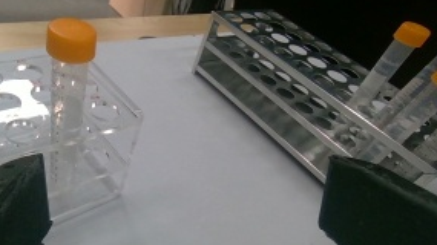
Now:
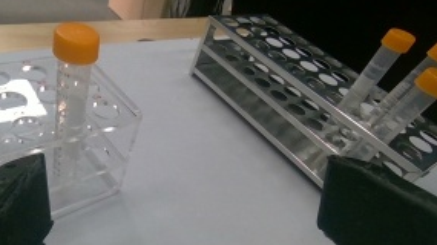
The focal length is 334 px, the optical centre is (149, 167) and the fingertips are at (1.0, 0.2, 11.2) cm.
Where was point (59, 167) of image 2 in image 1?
[56, 172]
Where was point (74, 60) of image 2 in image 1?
[69, 58]
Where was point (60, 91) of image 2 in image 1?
[55, 91]
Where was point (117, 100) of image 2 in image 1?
[116, 100]
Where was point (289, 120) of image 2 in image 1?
[295, 118]
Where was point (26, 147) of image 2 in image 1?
[21, 152]
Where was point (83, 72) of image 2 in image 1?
[80, 71]
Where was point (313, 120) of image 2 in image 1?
[321, 118]
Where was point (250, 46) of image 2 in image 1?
[255, 42]
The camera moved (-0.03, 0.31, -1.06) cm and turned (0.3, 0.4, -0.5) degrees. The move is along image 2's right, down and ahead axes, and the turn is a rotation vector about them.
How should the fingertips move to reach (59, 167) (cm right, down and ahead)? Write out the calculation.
Match in image 1: (56, 172)
Lens distortion: small
Corrected for the turn = (56, 172) rotated by (-0.3, -0.4, 0.5) degrees = (53, 173)
Parallax in x = 53 - 59 = -6 px, too small to triangulate
Depth by eye ≈ 19.9 cm
Right of the camera = (x - centre x) × depth / focal length = (59 - 149) × 19.9 / 334 = -5.4 cm
Down from the camera = (y - centre y) × depth / focal length = (167 - 167) × 19.9 / 334 = 0.0 cm
From the fingertips = (right, down, depth) - fingertips = (-5.4, 0.0, 19.9) - (1.0, 0.2, 11.2) = (-6.4, -0.2, 8.7) cm
Would closing now pinch that exact spot? no
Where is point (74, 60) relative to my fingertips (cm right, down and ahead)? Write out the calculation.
Match in image 1: (69, 58)
Lens distortion: small
Corrected for the turn = (69, 58) rotated by (-0.3, -0.4, 0.5) degrees = (68, 59)
Parallax in x = 68 - 74 = -6 px, too small to triangulate
Depth by eye ≈ 15.2 cm
Right of the camera = (x - centre x) × depth / focal length = (74 - 149) × 15.2 / 334 = -3.4 cm
Down from the camera = (y - centre y) × depth / focal length = (60 - 167) × 15.2 / 334 = -4.9 cm
From the fingertips = (right, down, depth) - fingertips = (-3.4, -4.9, 15.2) - (1.0, 0.2, 11.2) = (-4.4, -5.1, 4.0) cm
Would closing now pinch that exact spot? no
